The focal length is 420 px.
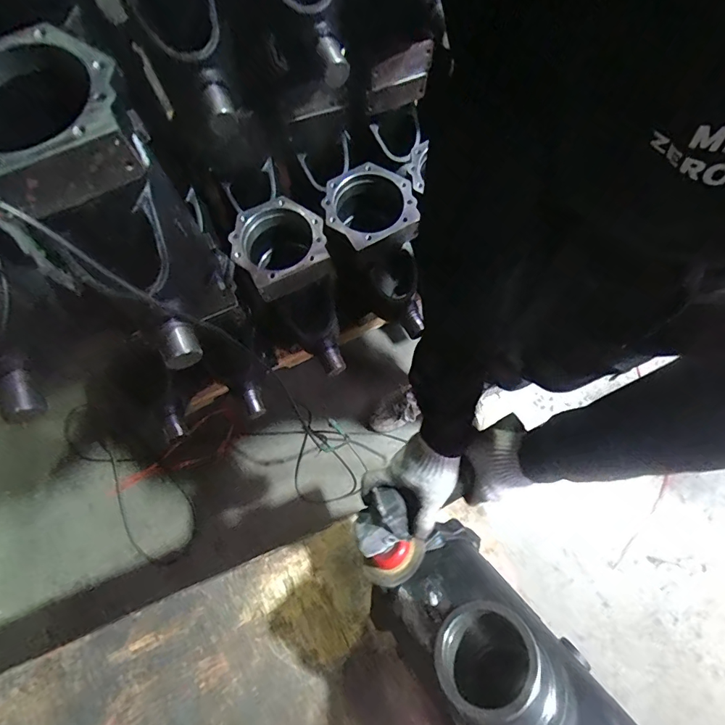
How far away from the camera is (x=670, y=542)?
3.907 feet

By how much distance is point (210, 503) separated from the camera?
121.9cm

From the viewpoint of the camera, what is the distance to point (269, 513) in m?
1.206

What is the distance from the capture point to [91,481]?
1296mm

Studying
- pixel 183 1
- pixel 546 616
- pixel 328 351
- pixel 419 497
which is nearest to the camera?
pixel 419 497

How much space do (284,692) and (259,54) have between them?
106.2 centimetres

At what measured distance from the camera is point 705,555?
1173mm

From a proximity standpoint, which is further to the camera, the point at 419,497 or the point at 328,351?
the point at 328,351

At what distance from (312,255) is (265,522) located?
779mm

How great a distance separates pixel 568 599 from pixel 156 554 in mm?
1134

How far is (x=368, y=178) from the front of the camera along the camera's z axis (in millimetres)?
932

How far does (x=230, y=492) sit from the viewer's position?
1.215m

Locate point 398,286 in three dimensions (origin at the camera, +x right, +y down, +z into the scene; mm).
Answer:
(96, -203, 1133)

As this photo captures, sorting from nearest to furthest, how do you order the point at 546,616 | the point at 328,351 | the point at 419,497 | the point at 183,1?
the point at 419,497 < the point at 183,1 < the point at 328,351 < the point at 546,616

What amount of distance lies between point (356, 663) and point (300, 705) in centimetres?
10.5

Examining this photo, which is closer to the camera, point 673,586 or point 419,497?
point 419,497

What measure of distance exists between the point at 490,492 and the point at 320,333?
579 millimetres

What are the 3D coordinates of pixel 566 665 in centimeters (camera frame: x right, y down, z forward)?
(21.4, 31.8, 44.4)

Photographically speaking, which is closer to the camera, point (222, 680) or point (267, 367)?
point (222, 680)

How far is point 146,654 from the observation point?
679 millimetres

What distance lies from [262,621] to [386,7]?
1.094m

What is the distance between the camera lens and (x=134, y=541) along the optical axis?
3.888 feet

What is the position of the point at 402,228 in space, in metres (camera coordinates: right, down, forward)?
(0.080, -0.271, 0.853)
